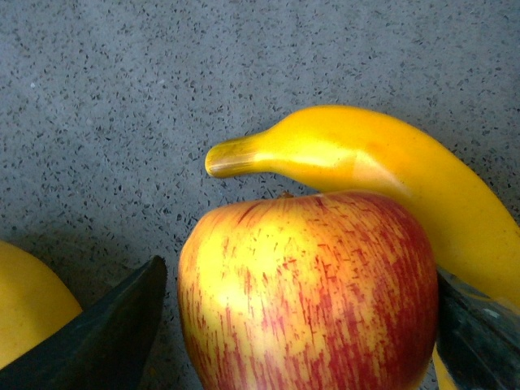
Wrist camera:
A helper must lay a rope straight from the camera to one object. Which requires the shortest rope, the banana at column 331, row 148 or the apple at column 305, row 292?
the apple
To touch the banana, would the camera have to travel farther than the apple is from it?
yes
